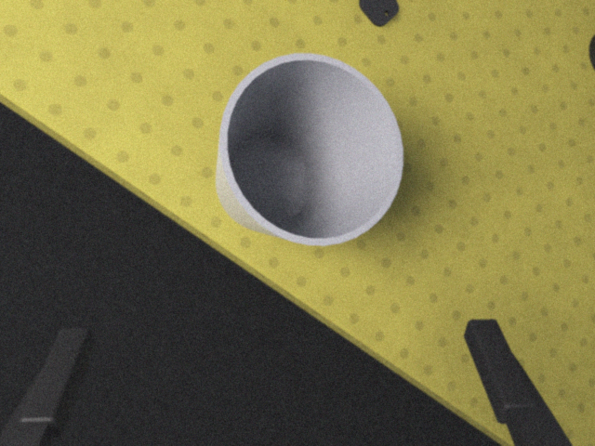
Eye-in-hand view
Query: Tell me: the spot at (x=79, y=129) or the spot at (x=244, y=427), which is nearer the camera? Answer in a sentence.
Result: The spot at (x=79, y=129) is closer to the camera.
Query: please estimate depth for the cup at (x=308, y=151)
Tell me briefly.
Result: Maybe 28.7 cm.
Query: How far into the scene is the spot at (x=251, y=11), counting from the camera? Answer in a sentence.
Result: The depth is 30.0 cm.
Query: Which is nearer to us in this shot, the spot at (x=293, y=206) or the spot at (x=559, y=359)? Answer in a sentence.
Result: The spot at (x=293, y=206) is nearer.
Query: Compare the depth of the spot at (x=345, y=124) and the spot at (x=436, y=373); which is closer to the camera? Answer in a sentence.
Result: The spot at (x=345, y=124) is closer.
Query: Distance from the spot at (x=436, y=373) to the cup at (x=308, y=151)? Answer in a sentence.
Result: It's about 16.3 cm.
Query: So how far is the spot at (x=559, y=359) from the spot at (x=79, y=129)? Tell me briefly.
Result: 34.5 cm or so.
